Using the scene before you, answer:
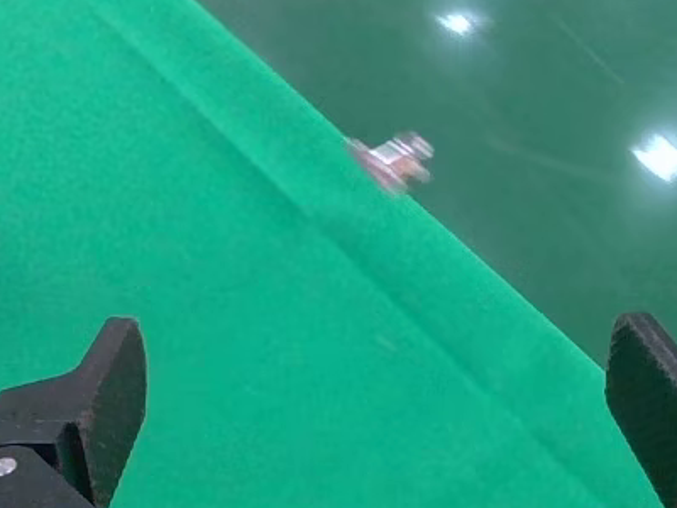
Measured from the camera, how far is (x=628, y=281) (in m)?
0.558

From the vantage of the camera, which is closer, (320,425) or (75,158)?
(320,425)

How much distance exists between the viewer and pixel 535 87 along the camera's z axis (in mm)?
704

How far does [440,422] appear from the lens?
0.507 m

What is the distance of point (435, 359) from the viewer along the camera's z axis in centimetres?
53.7

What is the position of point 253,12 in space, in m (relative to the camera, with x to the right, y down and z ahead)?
(-0.097, -0.271, 0.847)

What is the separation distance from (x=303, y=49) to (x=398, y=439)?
45.5 cm

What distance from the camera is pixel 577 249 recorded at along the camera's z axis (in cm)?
58.4

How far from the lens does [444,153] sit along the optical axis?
0.669 m

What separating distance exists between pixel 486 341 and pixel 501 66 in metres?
0.312

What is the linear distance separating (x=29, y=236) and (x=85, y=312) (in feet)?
0.361

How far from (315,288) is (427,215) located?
0.376ft

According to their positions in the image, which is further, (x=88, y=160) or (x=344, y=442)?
(x=88, y=160)

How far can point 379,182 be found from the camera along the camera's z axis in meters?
0.652

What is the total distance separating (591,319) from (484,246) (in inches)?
4.06

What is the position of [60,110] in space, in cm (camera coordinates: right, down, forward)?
(-28.7, -14.7, 76.5)

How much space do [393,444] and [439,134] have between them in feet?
1.004

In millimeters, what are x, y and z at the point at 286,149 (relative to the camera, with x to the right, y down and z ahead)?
(-48, -96, 691)

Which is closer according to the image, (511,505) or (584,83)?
(511,505)

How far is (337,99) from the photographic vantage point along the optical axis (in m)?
0.735

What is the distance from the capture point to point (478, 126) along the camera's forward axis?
683 mm
